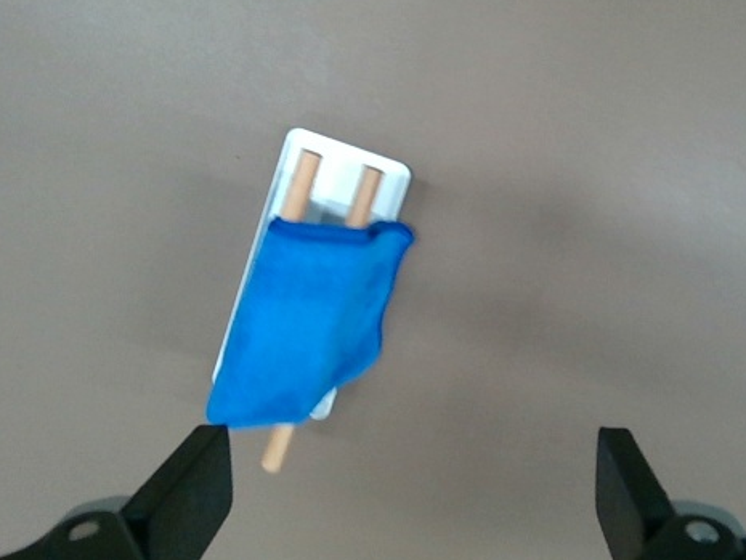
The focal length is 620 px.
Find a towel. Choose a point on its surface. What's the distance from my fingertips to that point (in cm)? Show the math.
Where the fingertips would meet: at (413, 465), depth ≈ 16.4 cm
Towel: at (307, 334), depth ≈ 43.4 cm
Ahead = object depth − fingertip depth = 43.4 − 16.4 = 27.0 cm
Right of the fingertips ≈ -9.1 cm
Down from the fingertips ≈ 1.1 cm
Total distance = √(ahead² + right² + down²) = √(27.0² + (-9.1)² + 1.1²) = 28.5 cm
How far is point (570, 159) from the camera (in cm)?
54.8
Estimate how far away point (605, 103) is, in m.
0.542
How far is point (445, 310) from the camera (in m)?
0.561
